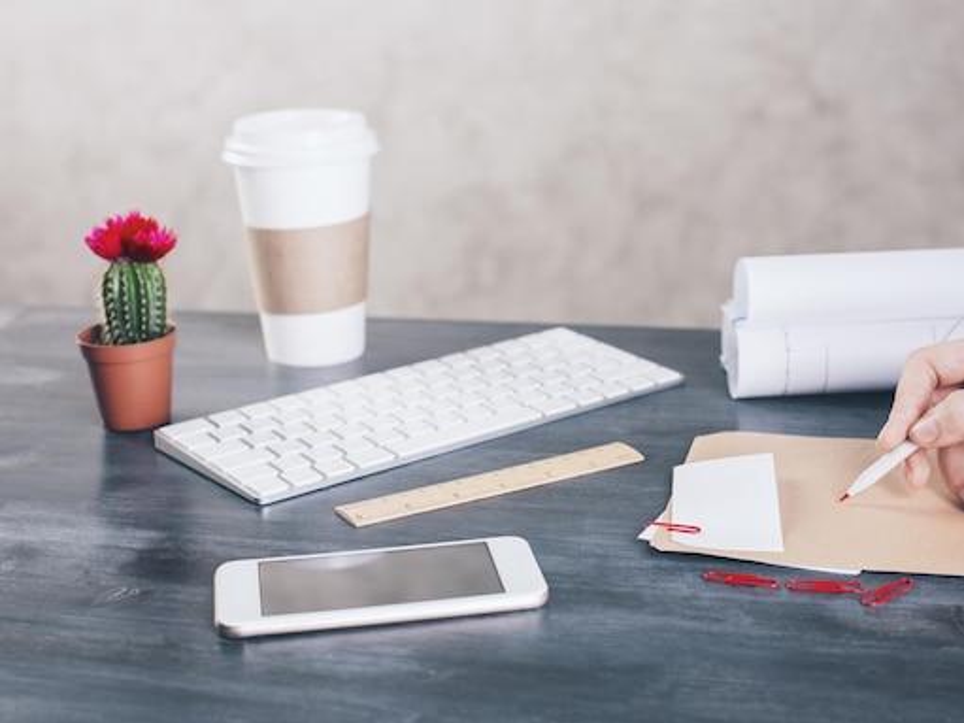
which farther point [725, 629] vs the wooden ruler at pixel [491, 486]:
the wooden ruler at pixel [491, 486]
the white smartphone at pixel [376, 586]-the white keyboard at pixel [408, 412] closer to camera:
the white smartphone
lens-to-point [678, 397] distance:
1057 millimeters
